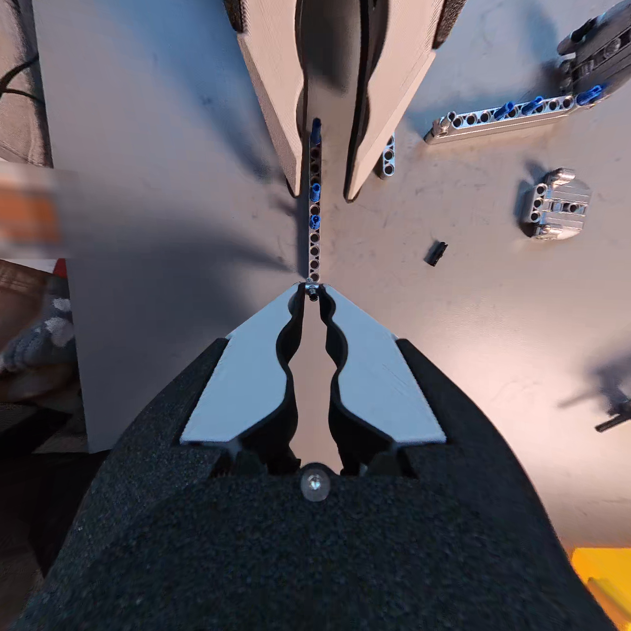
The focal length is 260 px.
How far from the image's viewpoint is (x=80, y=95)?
0.150 m

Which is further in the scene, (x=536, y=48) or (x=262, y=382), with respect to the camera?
(x=536, y=48)

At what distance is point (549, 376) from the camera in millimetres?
192

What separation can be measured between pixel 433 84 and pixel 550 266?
13.9 centimetres

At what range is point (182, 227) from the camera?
16.4cm

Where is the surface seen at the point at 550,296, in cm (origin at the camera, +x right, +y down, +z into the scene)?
(16.2, -1.3, 18.3)

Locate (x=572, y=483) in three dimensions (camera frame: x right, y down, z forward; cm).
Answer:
(20.1, 13.2, 20.7)

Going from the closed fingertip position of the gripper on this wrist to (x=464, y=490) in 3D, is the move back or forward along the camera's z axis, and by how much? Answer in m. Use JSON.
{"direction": "back", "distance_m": 0.098}

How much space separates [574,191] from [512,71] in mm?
82

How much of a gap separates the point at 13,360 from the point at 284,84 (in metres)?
0.225

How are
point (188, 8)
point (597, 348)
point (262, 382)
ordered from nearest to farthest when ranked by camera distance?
point (262, 382), point (188, 8), point (597, 348)

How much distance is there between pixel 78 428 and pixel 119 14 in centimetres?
32.8

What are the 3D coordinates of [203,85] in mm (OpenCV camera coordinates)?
(-65, -133, 153)

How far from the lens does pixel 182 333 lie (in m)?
0.174

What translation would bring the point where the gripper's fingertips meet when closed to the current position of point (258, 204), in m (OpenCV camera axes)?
(-0.036, -0.054, 0.012)

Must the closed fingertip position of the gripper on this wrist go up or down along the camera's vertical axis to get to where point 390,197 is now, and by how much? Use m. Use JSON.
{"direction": "up", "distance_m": 0.060}

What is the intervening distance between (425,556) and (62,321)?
0.766ft

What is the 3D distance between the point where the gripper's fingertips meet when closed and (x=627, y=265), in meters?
0.217

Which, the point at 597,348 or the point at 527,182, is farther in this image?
the point at 597,348

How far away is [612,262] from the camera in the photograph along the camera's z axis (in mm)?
181

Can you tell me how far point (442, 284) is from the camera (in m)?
0.178

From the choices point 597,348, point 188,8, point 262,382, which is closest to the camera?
point 262,382

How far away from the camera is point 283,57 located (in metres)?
0.098

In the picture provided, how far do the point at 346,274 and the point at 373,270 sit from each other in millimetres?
18

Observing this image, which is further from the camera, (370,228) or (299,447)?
(299,447)

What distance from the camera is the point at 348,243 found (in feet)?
0.561

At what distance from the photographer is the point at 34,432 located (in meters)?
0.334
